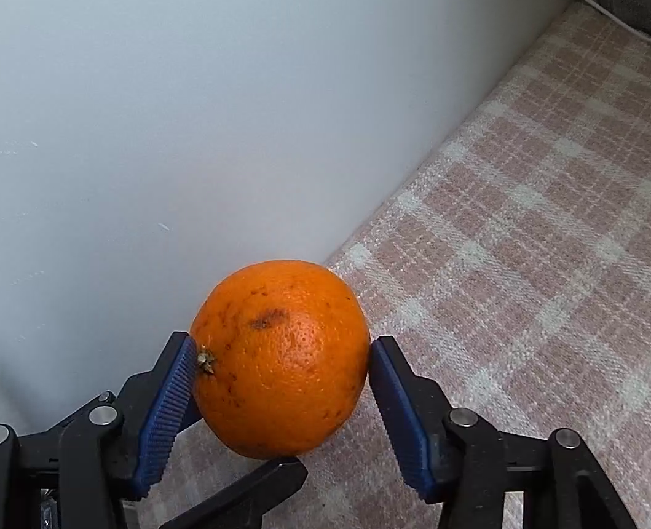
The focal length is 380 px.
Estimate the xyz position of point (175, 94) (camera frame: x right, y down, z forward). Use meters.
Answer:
(-0.059, -0.069, 0.133)

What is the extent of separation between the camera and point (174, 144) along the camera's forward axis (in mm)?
144

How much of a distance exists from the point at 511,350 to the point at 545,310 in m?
0.020

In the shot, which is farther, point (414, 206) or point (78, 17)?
point (414, 206)

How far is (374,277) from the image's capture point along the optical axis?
0.180 m

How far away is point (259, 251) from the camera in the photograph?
19.4 centimetres

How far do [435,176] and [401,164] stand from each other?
0.073 feet

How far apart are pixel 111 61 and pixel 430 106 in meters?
0.158

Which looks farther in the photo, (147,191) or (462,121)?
(462,121)

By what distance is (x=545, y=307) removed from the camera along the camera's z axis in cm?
12.7

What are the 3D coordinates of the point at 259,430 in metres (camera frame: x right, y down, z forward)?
(-0.018, 0.048, 0.102)

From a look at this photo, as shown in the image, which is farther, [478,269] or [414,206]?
[414,206]

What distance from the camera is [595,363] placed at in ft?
0.345

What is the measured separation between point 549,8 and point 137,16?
0.251 metres

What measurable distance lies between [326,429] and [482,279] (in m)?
0.088

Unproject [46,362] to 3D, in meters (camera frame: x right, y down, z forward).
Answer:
(-0.159, 0.060, 0.171)

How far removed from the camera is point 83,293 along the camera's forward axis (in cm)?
16.1

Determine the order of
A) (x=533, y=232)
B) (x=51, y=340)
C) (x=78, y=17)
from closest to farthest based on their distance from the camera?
1. (x=78, y=17)
2. (x=533, y=232)
3. (x=51, y=340)

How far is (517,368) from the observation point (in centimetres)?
12.2

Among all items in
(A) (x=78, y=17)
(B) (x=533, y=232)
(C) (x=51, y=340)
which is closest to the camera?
(A) (x=78, y=17)

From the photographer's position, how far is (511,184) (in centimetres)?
16.1

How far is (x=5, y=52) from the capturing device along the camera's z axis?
8.7cm

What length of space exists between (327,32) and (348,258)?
111 millimetres
